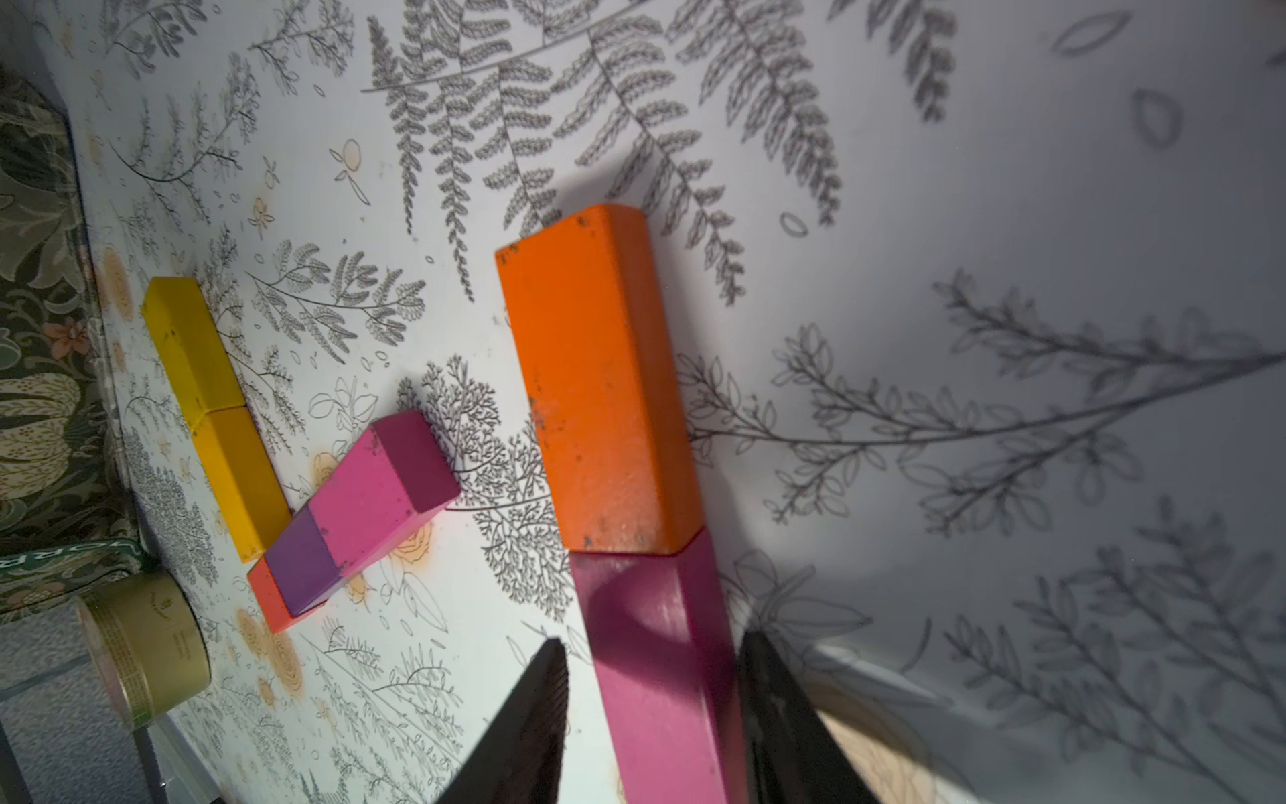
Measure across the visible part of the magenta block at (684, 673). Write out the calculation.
Real size: about 2.9 cm
Edge pixels: (601, 690), (734, 663)
Size in the image = sqrt((734 - 601)^2 + (690 - 663)^2) = 136 px
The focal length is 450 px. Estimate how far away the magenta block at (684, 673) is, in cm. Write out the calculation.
Distance = focal length * real size / size in the image = 450 * 2.9 / 136 = 9.6 cm
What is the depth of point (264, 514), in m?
0.19
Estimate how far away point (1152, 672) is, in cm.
6.3
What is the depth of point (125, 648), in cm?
28.9
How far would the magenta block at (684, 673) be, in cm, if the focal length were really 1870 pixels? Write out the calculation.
Distance = focal length * real size / size in the image = 1870 * 2.9 / 136 = 39.9 cm
